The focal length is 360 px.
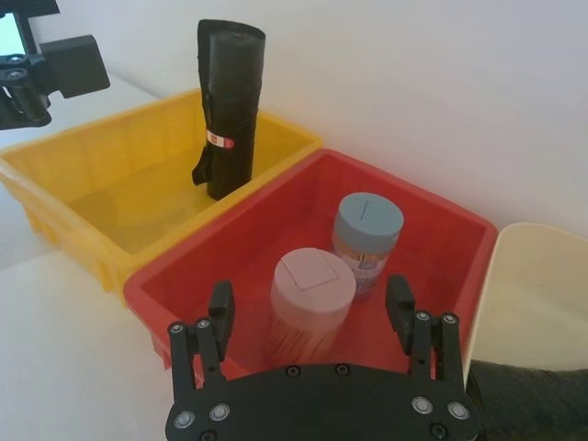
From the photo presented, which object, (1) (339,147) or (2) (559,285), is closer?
(2) (559,285)

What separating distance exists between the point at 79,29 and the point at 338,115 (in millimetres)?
490

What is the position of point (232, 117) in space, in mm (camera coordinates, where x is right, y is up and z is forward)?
(-55, 90, 314)

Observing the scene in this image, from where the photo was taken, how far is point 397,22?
307 millimetres

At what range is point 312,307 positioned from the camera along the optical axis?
0.199 meters

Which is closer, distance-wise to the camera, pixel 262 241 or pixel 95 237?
pixel 95 237

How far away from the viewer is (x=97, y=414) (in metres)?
0.222

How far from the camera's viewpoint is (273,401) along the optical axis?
0.341 ft

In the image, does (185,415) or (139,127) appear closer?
(185,415)

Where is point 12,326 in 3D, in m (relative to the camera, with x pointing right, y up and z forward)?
(-0.202, -0.076, 0.255)

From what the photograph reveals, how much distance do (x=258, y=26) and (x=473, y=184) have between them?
0.275 meters

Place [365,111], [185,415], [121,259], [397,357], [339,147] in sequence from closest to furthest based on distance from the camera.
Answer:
[185,415] → [121,259] → [397,357] → [365,111] → [339,147]

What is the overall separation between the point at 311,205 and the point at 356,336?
0.147m

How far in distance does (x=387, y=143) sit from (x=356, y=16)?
4.77 inches

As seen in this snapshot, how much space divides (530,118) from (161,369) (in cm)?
33.5

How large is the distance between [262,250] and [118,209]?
5.99 inches

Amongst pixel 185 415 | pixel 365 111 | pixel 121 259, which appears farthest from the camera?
pixel 365 111

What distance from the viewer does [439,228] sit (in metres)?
0.319

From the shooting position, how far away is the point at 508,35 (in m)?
0.267

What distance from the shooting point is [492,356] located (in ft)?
0.923

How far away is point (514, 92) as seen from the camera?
28.2 centimetres

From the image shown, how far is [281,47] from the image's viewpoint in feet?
1.261

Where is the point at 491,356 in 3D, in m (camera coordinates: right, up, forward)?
(0.155, -0.107, 0.282)
